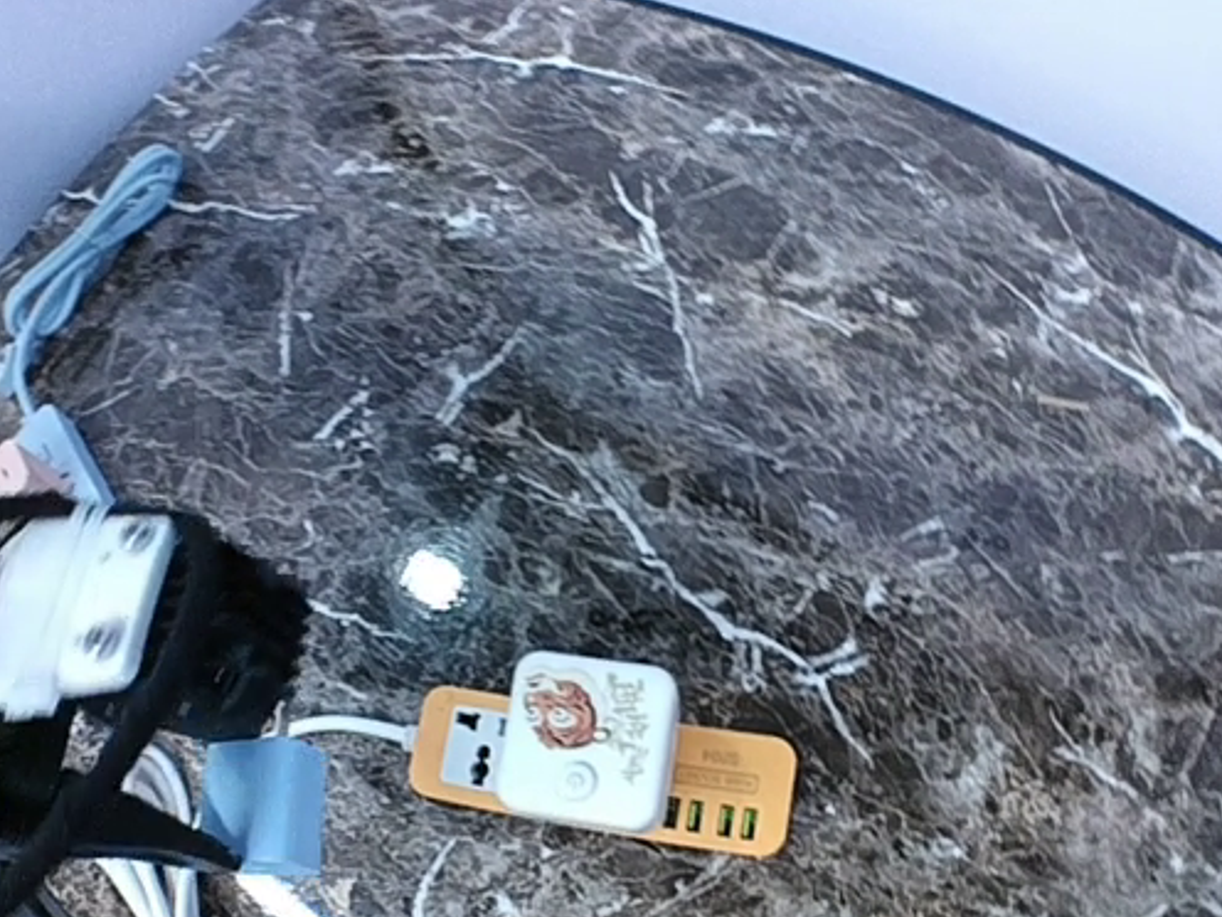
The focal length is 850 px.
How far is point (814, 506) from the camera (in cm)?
39.6
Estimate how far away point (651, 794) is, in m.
0.273
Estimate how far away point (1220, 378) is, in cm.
39.6
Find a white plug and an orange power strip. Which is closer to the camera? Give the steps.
White plug: at (592, 723), depth ≈ 28.1 cm
Orange power strip: at (730, 804), depth ≈ 32.6 cm
Depths: 28.1 < 32.6
Answer: white plug
